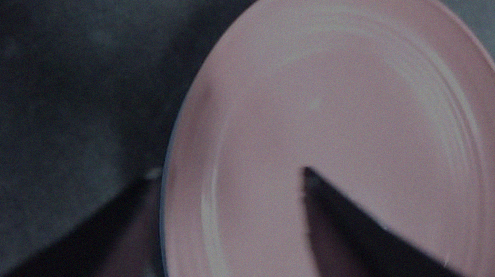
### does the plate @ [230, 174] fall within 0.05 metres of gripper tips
no

